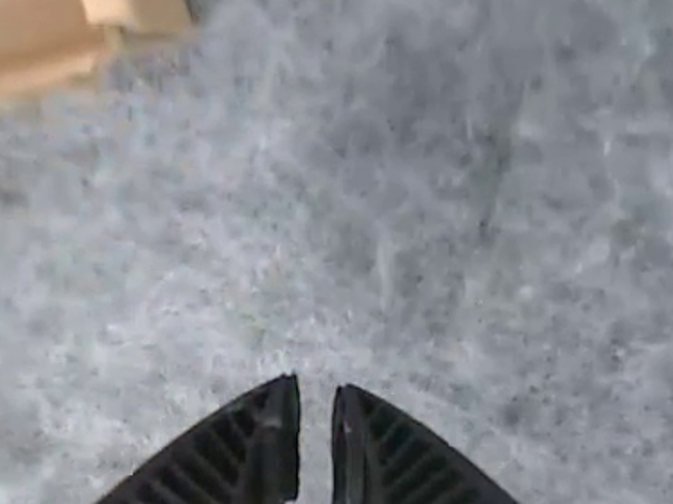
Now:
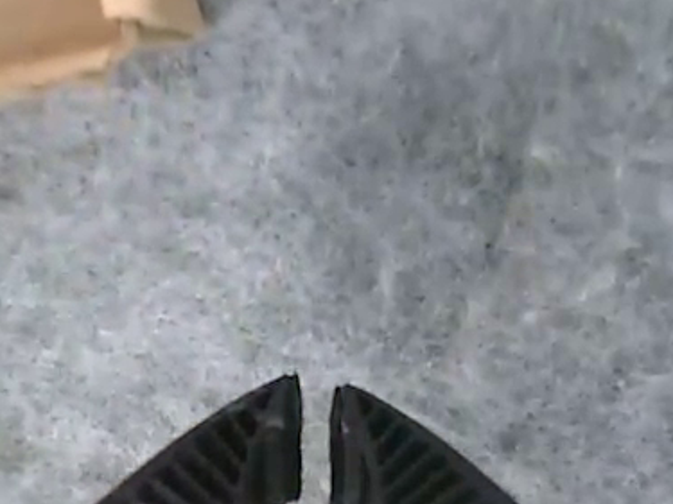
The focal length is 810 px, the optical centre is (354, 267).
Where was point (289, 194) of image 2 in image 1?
[284, 184]
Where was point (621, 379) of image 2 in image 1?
[621, 349]
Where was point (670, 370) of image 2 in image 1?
[669, 337]
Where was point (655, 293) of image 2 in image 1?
[651, 262]
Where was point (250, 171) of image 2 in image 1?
[245, 164]
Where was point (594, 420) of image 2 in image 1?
[597, 390]
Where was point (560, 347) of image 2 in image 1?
[560, 319]
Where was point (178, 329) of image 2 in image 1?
[183, 319]
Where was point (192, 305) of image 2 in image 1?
[196, 296]
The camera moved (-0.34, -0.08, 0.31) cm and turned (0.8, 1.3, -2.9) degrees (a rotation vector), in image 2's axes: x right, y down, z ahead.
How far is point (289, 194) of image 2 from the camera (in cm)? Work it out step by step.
In image 1: (284, 184)
Lens distortion: small
Corrected for the turn = (284, 184) rotated by (-0.8, -1.3, 2.9) degrees = (270, 191)
Disparity in x = 270 − 289 = -19 px
Pixels from centre = 270 − 354 = -84 px
Depth = (focal length × move right − pixels from centre × move ahead) / disparity = (810 × (-0.34) − (-84) × 0.31) / (-19) = (-275.4 − (-26.04)) / (-19) = -249.36 / (-19) = 13.1 cm
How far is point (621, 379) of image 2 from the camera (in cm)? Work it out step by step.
In image 1: (621, 349)
Lens distortion: small
Corrected for the turn = (621, 349) rotated by (-0.8, -1.3, 2.9) degrees = (596, 373)
Disparity in x = 596 − 621 = -25 px
Pixels from centre = 596 − 354 = 242 px
Depth = (focal length × move right − pixels from centre × move ahead) / disparity = (810 × (-0.34) − 242 × 0.31) / (-25) = (-275.4 − 75.02) / (-25) = -350.42 / (-25) = 14.0 cm
